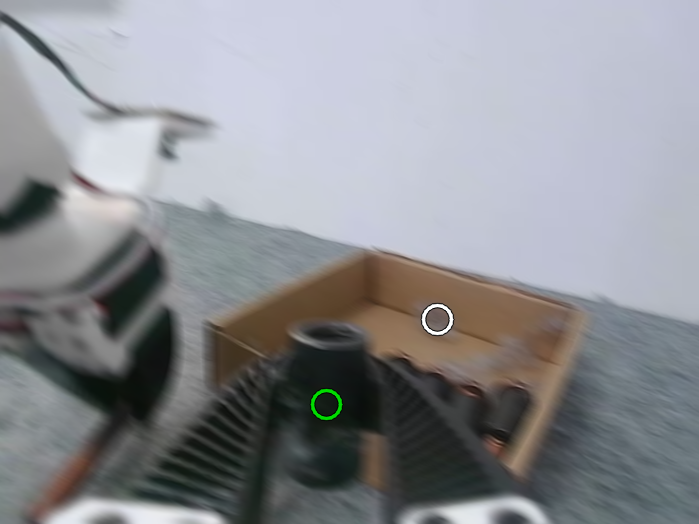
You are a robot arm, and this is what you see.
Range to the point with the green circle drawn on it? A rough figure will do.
110 millimetres
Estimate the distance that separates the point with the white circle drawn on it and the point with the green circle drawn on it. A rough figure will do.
246 millimetres
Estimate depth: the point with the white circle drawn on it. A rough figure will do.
346 millimetres
